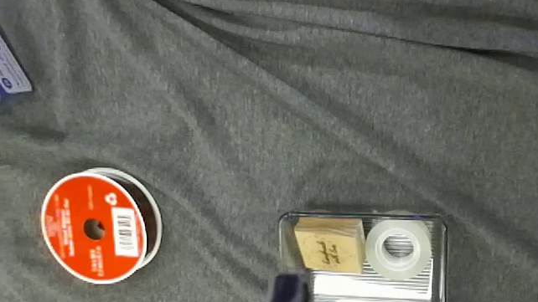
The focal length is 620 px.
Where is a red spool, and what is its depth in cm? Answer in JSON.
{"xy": [78, 234], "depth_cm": 53.9}
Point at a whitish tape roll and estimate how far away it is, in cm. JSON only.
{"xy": [414, 264], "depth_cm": 50.6}
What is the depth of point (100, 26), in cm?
50.7
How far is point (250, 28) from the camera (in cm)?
48.2
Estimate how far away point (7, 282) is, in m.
0.597
